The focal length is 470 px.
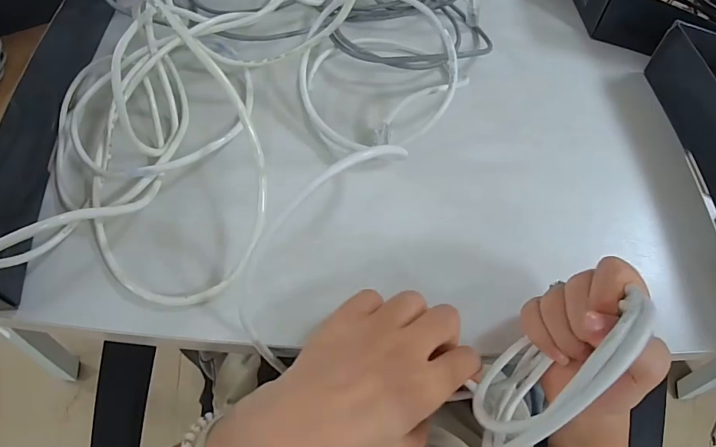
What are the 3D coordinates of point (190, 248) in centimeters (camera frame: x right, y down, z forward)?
(-10.7, 1.5, 29.0)

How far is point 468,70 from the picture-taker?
15.67 inches

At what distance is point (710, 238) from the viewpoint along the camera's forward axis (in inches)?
12.73

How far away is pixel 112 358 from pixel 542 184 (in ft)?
1.324

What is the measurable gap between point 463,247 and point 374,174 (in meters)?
0.078

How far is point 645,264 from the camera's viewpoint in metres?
0.311

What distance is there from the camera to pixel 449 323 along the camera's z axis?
24.4cm

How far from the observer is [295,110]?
1.159 ft

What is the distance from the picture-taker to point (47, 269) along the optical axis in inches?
10.92

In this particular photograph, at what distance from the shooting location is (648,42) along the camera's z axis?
17.09 inches

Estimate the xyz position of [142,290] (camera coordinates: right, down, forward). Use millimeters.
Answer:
(-136, 39, 272)

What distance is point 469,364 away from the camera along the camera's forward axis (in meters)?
0.238

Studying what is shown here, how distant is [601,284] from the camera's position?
0.208 metres

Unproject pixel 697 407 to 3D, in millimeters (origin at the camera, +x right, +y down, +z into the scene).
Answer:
(925, 473, 962)
